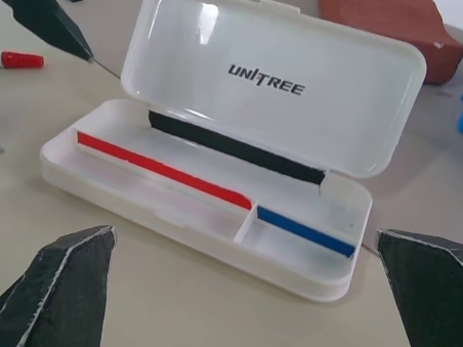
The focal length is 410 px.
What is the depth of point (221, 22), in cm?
27.6
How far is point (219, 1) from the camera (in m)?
0.276
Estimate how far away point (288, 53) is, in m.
0.266
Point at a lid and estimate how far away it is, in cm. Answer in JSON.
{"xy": [317, 92], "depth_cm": 26.3}
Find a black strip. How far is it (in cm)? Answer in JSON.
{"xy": [171, 126], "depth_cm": 29.1}
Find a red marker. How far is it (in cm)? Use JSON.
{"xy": [9, 61], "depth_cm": 34.6}
